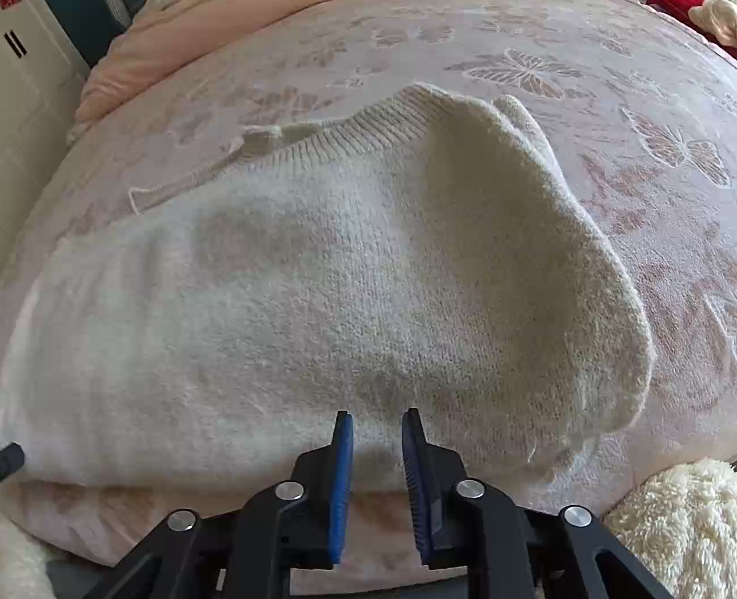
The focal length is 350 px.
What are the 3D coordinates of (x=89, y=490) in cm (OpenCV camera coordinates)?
(-20.2, 12.8, 16.6)

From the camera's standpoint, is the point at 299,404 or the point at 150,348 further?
the point at 150,348

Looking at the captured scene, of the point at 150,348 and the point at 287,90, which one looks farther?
the point at 287,90

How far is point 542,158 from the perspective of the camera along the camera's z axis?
140 millimetres

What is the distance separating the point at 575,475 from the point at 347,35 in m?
0.609

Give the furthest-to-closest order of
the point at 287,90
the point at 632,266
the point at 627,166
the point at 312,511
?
the point at 287,90
the point at 627,166
the point at 632,266
the point at 312,511

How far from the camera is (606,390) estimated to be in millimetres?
96

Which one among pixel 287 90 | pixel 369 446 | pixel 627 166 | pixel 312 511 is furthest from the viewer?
pixel 287 90

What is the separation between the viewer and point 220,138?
337 millimetres

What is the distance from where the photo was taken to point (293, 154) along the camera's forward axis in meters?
0.210

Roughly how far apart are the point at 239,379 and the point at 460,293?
0.096m

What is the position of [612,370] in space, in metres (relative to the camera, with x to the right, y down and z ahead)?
(0.081, 0.022, 0.096)

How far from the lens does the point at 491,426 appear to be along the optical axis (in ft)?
0.362

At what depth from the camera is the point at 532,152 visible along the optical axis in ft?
0.462

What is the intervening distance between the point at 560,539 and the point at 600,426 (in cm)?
5.9

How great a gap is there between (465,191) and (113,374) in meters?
0.205

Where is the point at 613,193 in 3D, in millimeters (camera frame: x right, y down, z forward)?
(157, -73, 182)

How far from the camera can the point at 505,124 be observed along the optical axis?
155 mm

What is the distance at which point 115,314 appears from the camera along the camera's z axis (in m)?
0.182

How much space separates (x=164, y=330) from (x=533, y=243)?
6.99 inches

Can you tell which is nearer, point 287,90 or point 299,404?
point 299,404

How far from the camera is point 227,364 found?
0.468ft

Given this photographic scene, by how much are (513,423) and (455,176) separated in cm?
11.7
